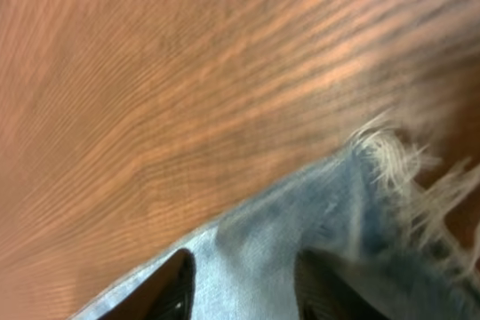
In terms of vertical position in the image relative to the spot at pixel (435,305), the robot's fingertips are further up.
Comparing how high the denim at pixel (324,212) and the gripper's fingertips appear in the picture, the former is higher.
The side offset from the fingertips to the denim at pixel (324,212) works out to 1 inch to the right.
